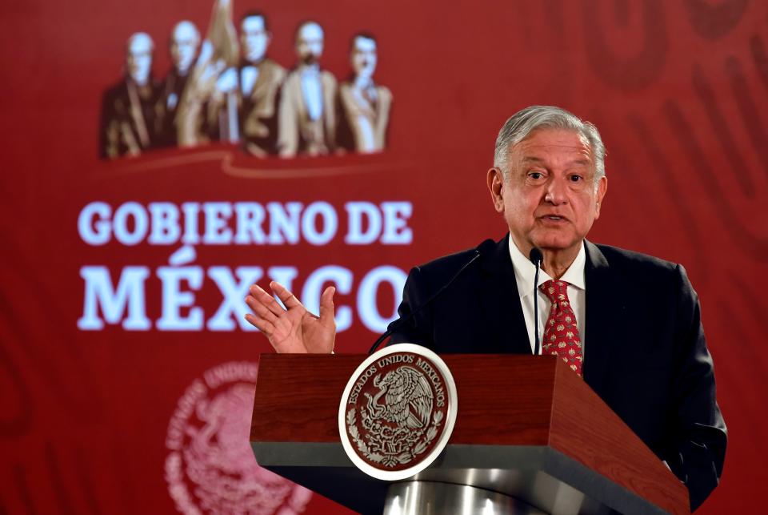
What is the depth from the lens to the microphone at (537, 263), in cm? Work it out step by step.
Opposite edges: (535, 247), (535, 354)
Real size across the line of sight ≈ 16.1 cm
Size in the image = 354 - 247 = 107 px
Focal length ≈ 6150 px
Distance from the camera = focal length * real size / size in the image = 6150 * 16.1 / 107 = 925.4 cm
